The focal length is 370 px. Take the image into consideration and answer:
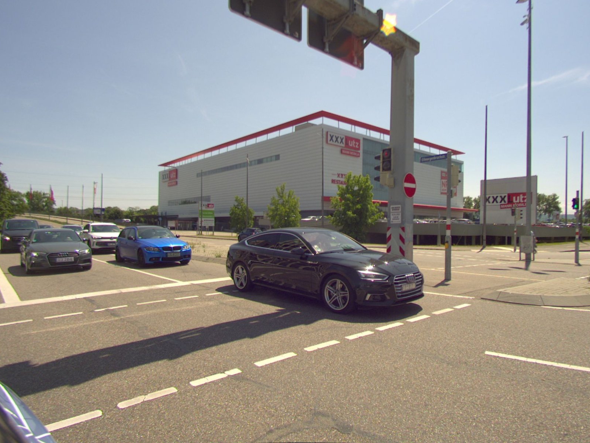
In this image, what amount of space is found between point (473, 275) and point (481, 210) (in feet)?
90.7

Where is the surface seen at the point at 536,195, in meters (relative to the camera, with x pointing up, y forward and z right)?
(2.26, 31.86, 21.36)

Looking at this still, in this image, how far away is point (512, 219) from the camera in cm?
3334

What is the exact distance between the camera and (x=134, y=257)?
1353 centimetres

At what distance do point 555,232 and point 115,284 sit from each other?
53.8 metres

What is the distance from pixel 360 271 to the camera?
5.94 metres

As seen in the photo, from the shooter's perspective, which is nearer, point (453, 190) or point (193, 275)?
point (453, 190)

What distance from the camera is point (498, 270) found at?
13.4m

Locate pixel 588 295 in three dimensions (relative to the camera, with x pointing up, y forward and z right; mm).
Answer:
(-1371, 6828, 5573)

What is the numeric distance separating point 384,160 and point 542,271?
8.58 m

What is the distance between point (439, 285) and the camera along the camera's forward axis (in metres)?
9.05

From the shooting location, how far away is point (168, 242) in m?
13.8

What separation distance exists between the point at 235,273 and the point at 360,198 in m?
33.8

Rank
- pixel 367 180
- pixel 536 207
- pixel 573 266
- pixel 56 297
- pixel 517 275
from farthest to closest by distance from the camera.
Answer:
pixel 367 180 > pixel 536 207 > pixel 573 266 > pixel 517 275 > pixel 56 297

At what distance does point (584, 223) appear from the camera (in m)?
37.7

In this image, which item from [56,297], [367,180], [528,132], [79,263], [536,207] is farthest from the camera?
[367,180]

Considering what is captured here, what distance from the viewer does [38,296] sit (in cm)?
796

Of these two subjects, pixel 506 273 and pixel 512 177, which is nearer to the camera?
pixel 506 273

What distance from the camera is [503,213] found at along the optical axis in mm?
33982

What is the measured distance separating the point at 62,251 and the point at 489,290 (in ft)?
41.1

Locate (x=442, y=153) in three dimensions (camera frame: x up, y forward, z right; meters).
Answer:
(1.85, 10.18, 4.13)

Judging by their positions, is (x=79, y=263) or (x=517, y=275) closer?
(x=517, y=275)

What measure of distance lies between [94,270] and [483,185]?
113ft
